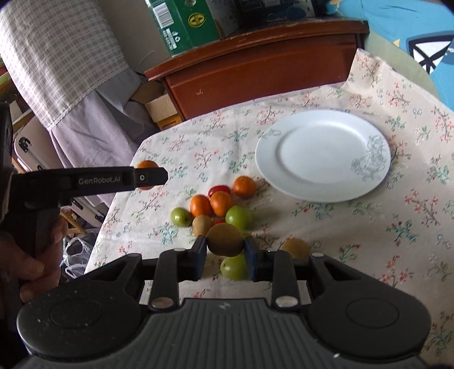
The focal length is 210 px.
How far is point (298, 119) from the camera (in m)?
0.343
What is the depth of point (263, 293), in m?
0.189
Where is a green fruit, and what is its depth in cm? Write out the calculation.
Location: (240, 217)
Opposite edges: (228, 210), (252, 224)
Size in pixels = sqrt((252 - 228)^2 + (224 - 210)^2) = 28 px
Physical size: about 3.2 cm
Distance = focal length * physical size / size in pixels = 210 * 3.2 / 28 = 24.0 cm
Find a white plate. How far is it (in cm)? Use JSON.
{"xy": [314, 155], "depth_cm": 28.6}
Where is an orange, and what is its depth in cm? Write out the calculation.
Location: (221, 201)
Opposite edges: (212, 208), (231, 198)
Size in pixels = sqrt((231 - 212)^2 + (208 - 198)^2) = 21 px
Physical size: about 2.7 cm
Distance = focal length * physical size / size in pixels = 210 * 2.7 / 21 = 27.0 cm
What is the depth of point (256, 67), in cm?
38.3
